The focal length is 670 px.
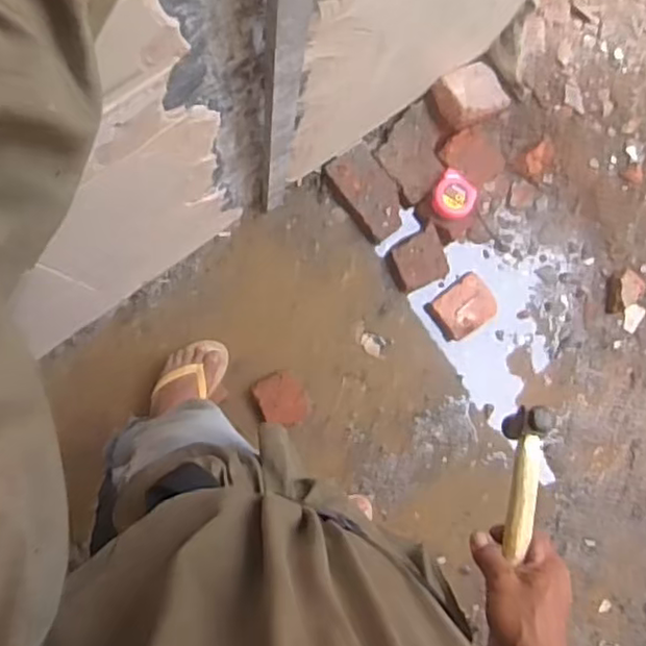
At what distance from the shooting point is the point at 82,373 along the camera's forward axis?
132.2 cm

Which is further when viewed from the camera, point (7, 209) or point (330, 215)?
point (330, 215)

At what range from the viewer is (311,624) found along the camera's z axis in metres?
0.283

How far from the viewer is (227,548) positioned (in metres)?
0.330

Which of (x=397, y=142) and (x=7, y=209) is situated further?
(x=397, y=142)

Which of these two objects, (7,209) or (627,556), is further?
(627,556)

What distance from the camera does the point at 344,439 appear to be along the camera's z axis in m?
1.377

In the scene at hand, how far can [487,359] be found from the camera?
1.397 metres

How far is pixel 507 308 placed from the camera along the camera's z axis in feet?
4.623

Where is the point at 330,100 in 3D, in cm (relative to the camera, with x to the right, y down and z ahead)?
(1.1, -32.5, 98.2)

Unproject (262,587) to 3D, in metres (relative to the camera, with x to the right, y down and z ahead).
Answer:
(-0.028, 0.119, 0.303)

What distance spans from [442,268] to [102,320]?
69.0 cm

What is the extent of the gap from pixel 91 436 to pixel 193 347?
28.2 cm

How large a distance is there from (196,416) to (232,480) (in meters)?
0.242

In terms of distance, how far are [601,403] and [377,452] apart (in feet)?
1.630

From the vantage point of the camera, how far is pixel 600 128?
141.8 cm

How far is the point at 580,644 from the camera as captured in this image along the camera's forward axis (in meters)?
1.413

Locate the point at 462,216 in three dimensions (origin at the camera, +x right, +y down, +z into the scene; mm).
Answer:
(279, -214, 1349)

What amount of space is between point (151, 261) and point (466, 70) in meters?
0.723

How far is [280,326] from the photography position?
4.529 feet

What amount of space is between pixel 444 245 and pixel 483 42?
399 mm
